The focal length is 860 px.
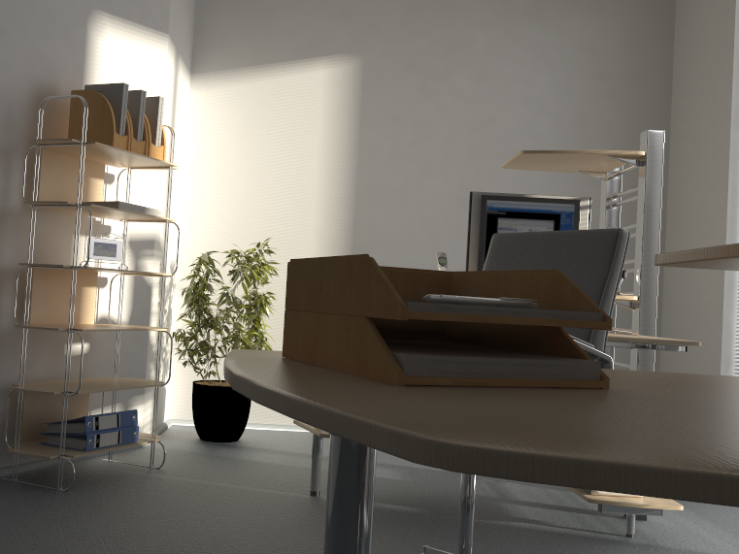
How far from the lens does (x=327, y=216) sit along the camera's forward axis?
5286mm

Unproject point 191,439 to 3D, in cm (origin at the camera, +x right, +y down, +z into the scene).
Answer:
(-97, 89, 467)

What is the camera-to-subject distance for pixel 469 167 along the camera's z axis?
5.35 metres

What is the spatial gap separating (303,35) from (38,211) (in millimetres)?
2271

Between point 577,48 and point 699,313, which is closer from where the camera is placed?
point 699,313

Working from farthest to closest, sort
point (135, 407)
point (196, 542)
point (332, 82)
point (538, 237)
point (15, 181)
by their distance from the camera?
point (332, 82)
point (135, 407)
point (15, 181)
point (196, 542)
point (538, 237)

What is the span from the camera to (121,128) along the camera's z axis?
3630mm

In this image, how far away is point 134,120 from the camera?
374cm

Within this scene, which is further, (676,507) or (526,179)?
(526,179)

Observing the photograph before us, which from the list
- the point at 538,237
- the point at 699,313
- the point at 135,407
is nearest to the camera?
the point at 538,237

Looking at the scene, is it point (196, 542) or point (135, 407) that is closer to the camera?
point (196, 542)

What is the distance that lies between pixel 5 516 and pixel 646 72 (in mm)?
4427

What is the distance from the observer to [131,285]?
4.27 m

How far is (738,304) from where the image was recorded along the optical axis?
4.57 metres

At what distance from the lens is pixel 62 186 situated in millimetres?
3715

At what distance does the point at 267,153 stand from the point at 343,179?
0.49 metres

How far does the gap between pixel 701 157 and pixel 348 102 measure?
210 cm

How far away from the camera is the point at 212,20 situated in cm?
527

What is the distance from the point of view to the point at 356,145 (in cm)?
531

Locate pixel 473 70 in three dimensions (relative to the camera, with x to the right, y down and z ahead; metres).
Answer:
(0.65, -1.29, 5.37)

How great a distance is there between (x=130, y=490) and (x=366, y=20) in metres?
3.24

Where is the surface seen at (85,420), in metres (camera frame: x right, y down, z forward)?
(-1.15, 0.58, 3.47)

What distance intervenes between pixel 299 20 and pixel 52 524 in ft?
11.5
